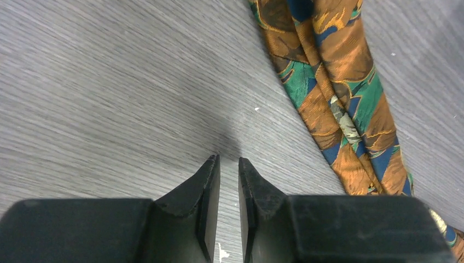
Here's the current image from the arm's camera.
Should the TCP slide left or right to align with the fabric at pixel x=311, y=28?

Right

Determine the axial distance between the fingertips and the fabric at pixel x=311, y=28. Write numbers in words.

Thirty-six millimetres

